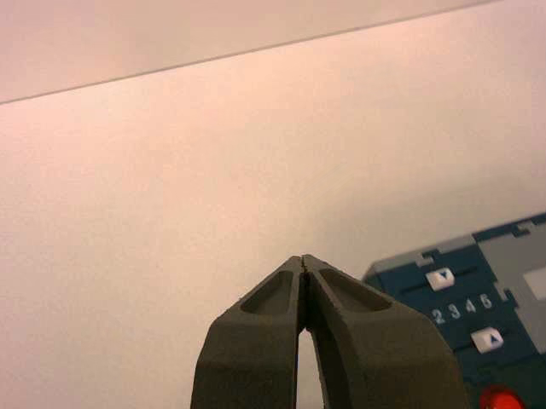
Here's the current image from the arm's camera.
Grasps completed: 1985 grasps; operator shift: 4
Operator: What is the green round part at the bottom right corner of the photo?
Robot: It's red, not green.
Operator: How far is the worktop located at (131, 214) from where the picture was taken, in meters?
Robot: 0.449
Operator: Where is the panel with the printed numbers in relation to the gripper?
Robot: The panel is to the right of the gripper, on the pale surface.
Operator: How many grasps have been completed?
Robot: 1985 grasps have been completed.
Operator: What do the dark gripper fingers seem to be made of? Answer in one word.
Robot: Plastic
